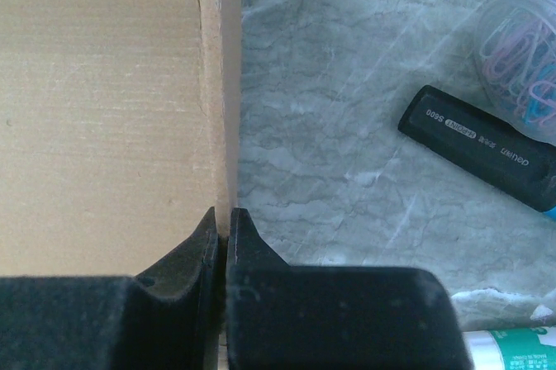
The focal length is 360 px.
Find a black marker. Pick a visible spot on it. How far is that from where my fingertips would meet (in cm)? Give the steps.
Where the fingertips would meet: at (230, 215), depth ≈ 14.9 cm
Black marker: at (491, 147), depth ≈ 15.5 cm
Ahead = object depth - fingertip depth = 15.5 - 14.9 = 0.6 cm
Right of the fingertips ≈ 11.4 cm
Down from the fingertips ≈ -2.9 cm
Distance = √(ahead² + right² + down²) = √(0.6² + 11.4² + (-2.9)²) = 11.8 cm
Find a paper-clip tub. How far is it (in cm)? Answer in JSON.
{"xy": [536, 52], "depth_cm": 12.6}
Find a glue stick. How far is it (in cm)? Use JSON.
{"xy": [528, 345], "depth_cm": 16.3}
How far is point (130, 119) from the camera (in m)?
0.174
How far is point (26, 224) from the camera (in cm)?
19.6
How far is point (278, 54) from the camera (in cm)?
17.8
